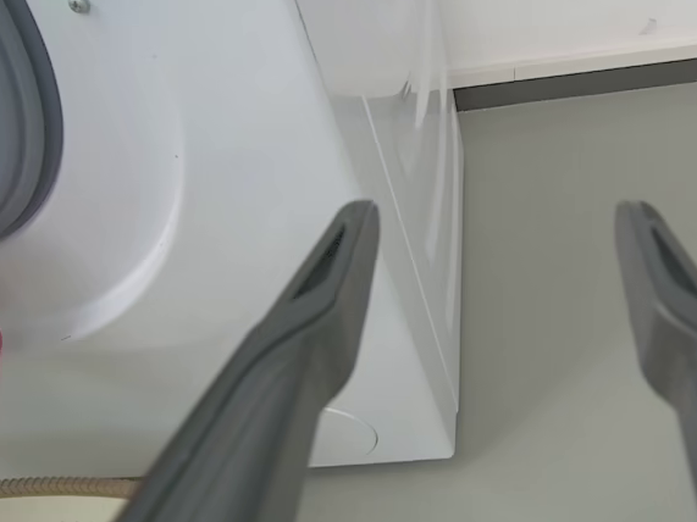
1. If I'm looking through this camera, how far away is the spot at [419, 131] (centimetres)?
around 52.8 centimetres
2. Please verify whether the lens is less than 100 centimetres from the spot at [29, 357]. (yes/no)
yes
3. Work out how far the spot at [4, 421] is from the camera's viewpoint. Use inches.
around 22.3 inches
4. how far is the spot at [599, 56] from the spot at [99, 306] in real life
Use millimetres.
around 732 millimetres
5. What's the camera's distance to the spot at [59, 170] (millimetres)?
around 377 millimetres
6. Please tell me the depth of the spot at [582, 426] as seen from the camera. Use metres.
around 0.552 metres
